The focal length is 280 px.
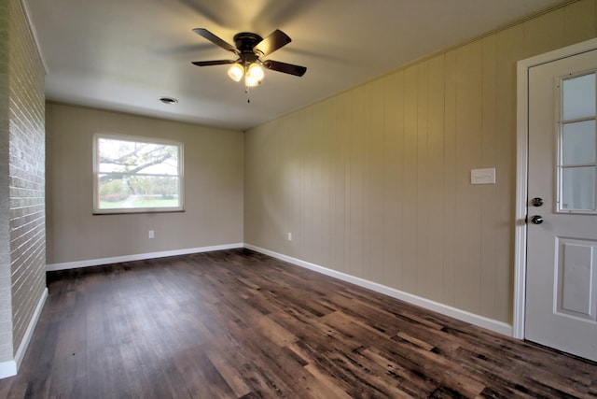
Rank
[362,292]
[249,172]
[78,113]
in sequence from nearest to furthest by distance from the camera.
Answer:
[362,292], [78,113], [249,172]

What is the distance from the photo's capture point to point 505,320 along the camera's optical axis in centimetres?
219

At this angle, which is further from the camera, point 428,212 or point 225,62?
point 428,212

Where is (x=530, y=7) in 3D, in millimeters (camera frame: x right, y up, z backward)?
(1613, 1337, -1917)

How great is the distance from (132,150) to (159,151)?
15.8 inches

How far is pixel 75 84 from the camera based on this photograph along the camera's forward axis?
3.31 metres

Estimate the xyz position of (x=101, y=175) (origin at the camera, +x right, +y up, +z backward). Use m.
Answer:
(-3.12, 0.38, -4.36)

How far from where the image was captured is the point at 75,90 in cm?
350

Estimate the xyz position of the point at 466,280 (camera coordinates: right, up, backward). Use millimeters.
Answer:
(1469, -708, -2404)

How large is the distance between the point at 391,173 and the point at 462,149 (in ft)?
2.37

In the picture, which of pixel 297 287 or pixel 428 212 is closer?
pixel 428 212

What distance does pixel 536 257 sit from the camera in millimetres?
2039

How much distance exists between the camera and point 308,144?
4113 mm

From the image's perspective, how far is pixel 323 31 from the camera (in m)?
2.22

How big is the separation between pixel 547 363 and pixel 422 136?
6.41ft

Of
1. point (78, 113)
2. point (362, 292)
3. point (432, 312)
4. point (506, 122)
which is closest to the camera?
point (506, 122)

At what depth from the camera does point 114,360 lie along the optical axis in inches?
73.8

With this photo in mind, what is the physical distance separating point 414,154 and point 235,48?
1929mm

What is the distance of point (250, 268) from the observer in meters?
4.15

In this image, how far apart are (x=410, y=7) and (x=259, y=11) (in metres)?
1.07

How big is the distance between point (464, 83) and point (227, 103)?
9.68 feet

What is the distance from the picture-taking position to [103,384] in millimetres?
1636

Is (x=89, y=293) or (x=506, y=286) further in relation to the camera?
(x=89, y=293)
